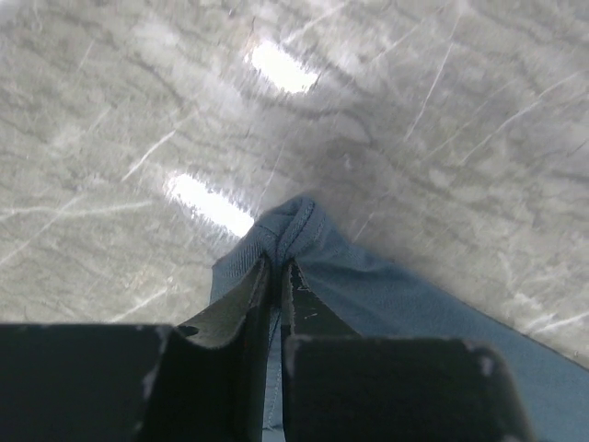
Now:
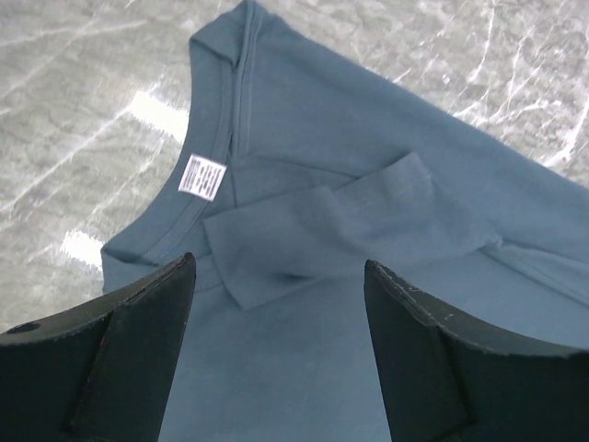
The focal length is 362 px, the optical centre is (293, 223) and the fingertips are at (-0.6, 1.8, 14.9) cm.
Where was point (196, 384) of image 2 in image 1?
out of view
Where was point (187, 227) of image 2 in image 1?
out of view
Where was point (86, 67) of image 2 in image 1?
[68, 259]
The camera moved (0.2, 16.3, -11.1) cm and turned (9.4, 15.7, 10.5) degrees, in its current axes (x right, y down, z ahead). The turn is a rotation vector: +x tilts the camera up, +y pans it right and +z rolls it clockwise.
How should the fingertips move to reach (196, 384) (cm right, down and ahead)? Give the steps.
In image 1: out of view, so can't triangulate
Estimated depth ≈ 27.2 cm
Right of the camera = (x − centre x) × depth ÷ focal length = (196 − 293) × 27.2 ÷ 362 = -7.3 cm
Down from the camera = (y − centre y) × depth ÷ focal length = (384 − 223) × 27.2 ÷ 362 = 12.1 cm
From the fingertips = (right, down, depth) − fingertips = (-7.3, 12.1, 27.2) − (-0.6, 1.8, 14.9) = (-6.7, 10.3, 12.3) cm
Would closing now pinch that exact spot? no
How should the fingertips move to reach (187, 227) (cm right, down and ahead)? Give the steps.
In image 1: out of view, so can't triangulate
Estimated depth ≈ 25.9 cm
Right of the camera = (x − centre x) × depth ÷ focal length = (187 − 293) × 25.9 ÷ 362 = -7.6 cm
Down from the camera = (y − centre y) × depth ÷ focal length = (227 − 223) × 25.9 ÷ 362 = 0.3 cm
From the fingertips = (right, down, depth) − fingertips = (-7.6, 0.3, 25.9) − (-0.6, 1.8, 14.9) = (-7.0, -1.5, 11.0) cm
Would closing now pinch that exact spot? no
